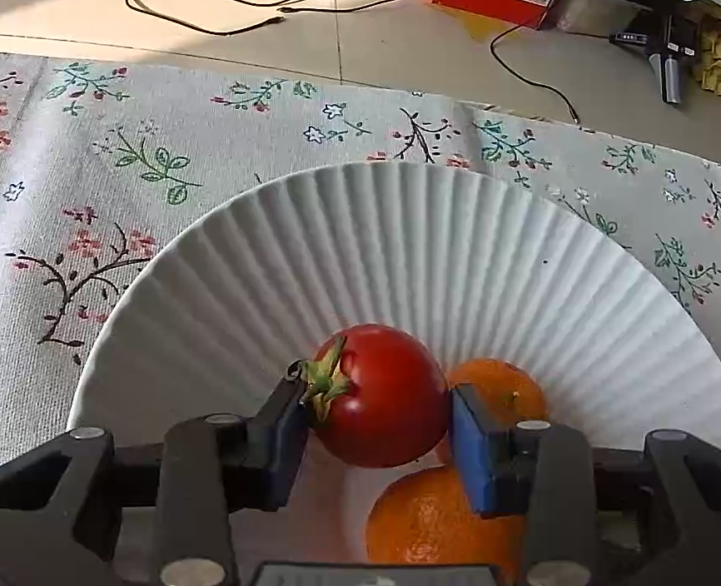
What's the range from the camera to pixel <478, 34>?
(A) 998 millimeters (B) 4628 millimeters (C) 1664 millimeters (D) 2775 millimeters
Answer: A
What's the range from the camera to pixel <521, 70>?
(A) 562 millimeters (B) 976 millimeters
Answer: B
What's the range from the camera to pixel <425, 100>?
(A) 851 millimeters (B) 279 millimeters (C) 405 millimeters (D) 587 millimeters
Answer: B
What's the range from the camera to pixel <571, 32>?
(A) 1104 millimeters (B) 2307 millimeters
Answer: A
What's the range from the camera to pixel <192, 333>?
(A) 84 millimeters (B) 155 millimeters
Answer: B
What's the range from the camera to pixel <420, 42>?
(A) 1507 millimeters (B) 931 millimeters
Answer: B
